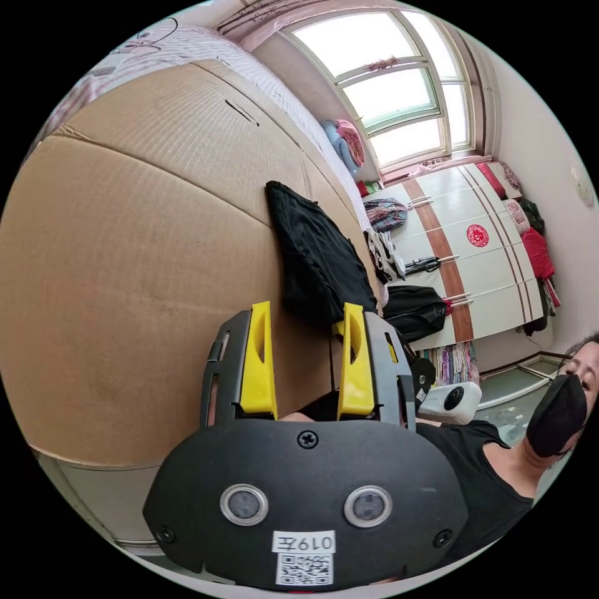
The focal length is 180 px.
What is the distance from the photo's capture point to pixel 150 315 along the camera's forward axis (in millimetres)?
119

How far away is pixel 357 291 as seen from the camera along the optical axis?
1.960ft

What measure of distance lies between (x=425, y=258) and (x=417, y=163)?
7.853 ft

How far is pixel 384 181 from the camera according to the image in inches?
118.93

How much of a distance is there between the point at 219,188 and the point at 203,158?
66 mm

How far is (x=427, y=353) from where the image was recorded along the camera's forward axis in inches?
88.25

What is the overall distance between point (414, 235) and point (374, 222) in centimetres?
73.3

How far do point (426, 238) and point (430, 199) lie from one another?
83.0cm

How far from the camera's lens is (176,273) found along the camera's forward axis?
148 millimetres

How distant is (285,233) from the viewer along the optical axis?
0.285m

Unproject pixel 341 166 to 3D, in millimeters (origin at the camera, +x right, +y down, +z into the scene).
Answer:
(485, -1662, 1733)

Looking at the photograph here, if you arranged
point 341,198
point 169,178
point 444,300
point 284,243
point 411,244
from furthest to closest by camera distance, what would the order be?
point 411,244, point 444,300, point 341,198, point 284,243, point 169,178

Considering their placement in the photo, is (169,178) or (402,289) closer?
(169,178)

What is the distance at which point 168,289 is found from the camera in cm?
13.8

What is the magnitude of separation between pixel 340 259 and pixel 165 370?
516mm

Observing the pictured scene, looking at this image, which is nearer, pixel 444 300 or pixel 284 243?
pixel 284 243

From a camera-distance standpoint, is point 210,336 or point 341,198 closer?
point 210,336

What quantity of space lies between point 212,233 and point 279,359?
19.3cm

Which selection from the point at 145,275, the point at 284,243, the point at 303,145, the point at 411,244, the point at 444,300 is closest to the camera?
the point at 145,275

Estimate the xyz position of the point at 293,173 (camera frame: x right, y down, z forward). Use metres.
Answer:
(-0.025, -0.397, 0.454)

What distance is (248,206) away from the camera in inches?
10.15

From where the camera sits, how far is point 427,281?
7.543 ft

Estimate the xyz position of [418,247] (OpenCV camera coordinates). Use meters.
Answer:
(1.906, -0.907, 2.427)
